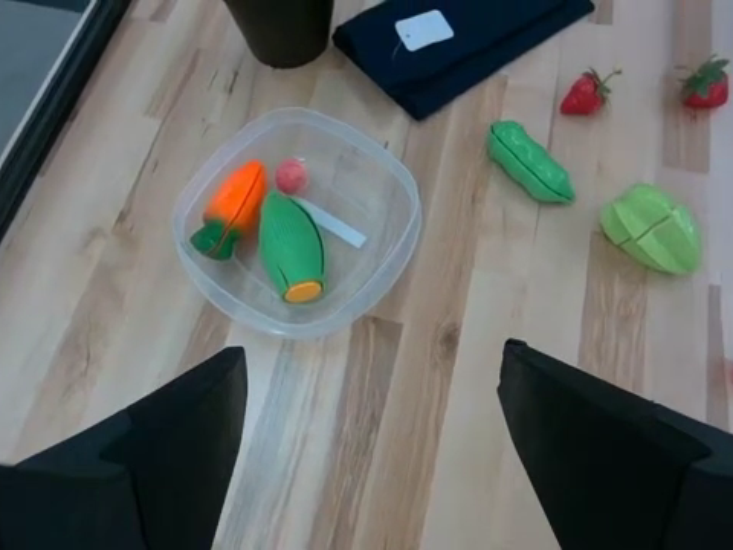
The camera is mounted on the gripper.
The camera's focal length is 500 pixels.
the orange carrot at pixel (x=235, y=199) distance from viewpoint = 383 millimeters
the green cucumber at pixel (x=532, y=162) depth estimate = 416 millimeters
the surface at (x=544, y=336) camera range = 389 millimeters
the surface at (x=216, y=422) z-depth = 83 millimeters
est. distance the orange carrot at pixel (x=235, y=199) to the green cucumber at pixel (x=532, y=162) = 241 millimeters
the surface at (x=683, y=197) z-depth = 435 millimeters
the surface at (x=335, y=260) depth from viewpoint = 405 millimeters
